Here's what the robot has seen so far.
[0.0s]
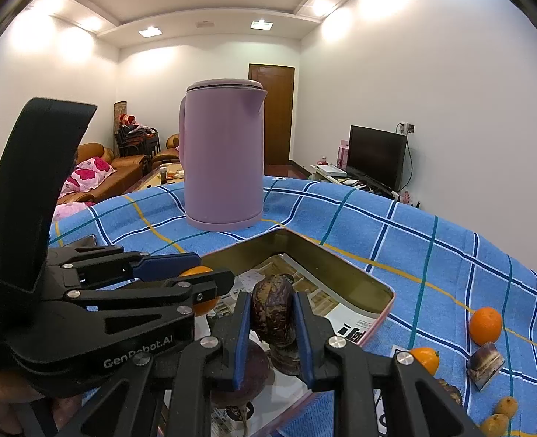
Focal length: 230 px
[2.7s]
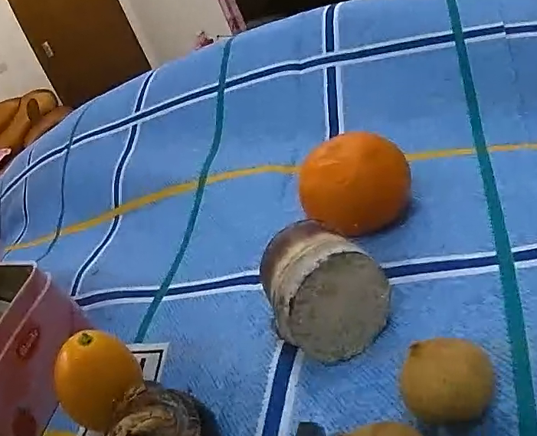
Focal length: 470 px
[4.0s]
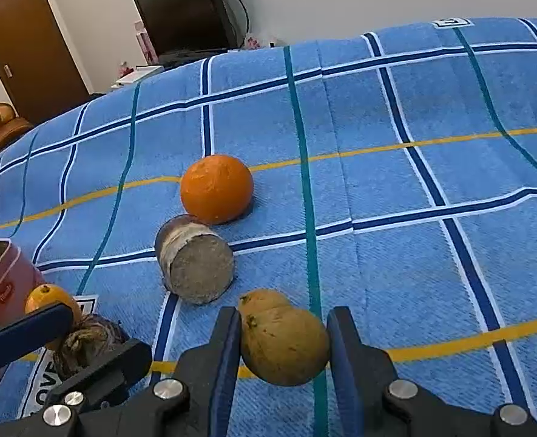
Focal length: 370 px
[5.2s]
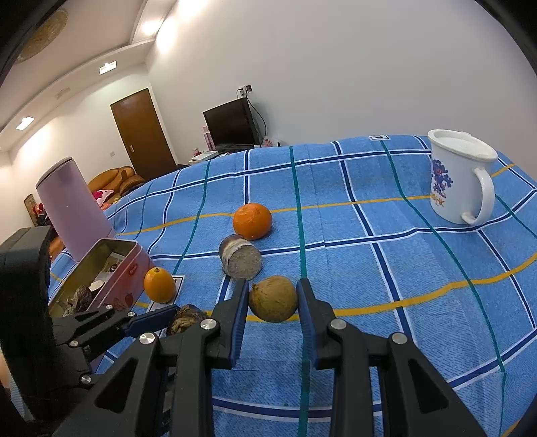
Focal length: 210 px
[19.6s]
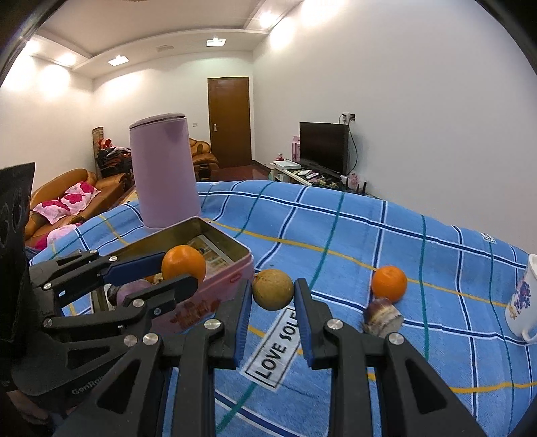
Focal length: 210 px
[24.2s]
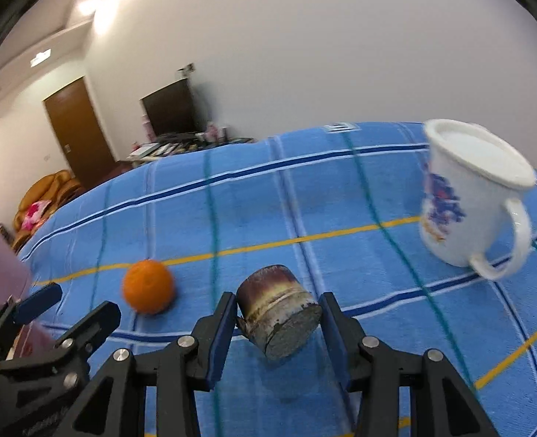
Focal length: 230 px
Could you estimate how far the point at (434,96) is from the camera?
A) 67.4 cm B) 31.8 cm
A
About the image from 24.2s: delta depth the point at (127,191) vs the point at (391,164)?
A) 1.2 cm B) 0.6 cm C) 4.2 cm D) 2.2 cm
C
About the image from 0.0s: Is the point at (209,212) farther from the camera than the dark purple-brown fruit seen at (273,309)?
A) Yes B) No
A
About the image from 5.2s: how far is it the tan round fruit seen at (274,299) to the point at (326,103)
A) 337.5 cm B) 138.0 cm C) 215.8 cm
B
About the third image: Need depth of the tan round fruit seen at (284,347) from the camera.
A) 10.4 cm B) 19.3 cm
A
